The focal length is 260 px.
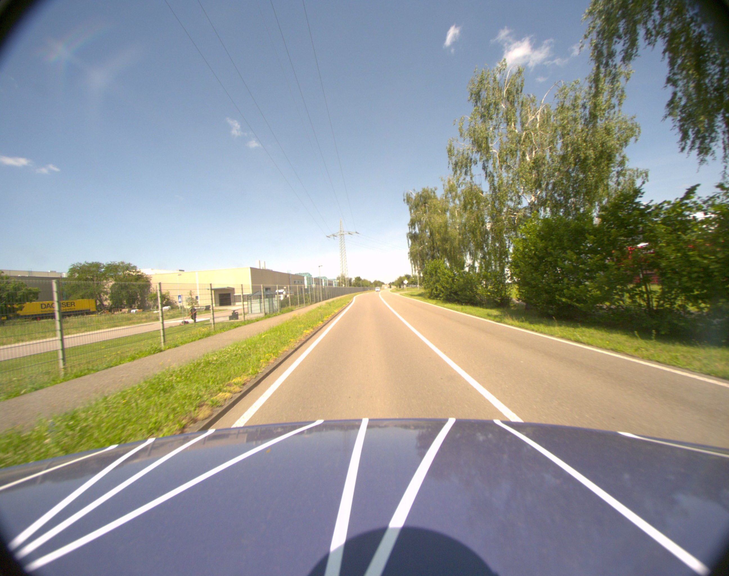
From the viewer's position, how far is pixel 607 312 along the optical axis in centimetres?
857

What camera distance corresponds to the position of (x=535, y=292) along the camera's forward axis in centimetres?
1001

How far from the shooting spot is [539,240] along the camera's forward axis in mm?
10485

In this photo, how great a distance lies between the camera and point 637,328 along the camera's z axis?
23.1ft

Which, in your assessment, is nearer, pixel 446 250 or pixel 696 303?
pixel 696 303

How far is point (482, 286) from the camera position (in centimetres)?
1836

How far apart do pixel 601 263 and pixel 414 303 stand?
1615cm

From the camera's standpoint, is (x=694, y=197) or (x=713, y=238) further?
(x=694, y=197)

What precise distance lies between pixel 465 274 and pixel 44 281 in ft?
310

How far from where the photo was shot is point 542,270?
976cm

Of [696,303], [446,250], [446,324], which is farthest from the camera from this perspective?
[446,250]

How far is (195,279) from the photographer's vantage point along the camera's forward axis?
71.6 meters

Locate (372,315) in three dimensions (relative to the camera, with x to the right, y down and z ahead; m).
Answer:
(0.39, 1.44, 15.03)

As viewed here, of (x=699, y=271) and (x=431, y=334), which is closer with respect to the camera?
(x=699, y=271)

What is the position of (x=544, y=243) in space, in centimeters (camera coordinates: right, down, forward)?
(664, -176, 954)

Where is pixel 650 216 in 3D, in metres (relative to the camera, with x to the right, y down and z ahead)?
(7.83, -2.04, 7.05)

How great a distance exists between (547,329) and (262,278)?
79.0 m

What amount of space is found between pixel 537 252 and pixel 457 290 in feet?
32.1

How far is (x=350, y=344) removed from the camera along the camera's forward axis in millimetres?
7716

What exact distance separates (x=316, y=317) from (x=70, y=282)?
77.0 metres

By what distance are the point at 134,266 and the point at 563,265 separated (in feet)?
297

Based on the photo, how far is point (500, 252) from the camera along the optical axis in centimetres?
1415

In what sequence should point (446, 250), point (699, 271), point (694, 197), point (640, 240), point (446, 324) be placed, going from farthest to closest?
point (446, 250) → point (446, 324) → point (640, 240) → point (694, 197) → point (699, 271)
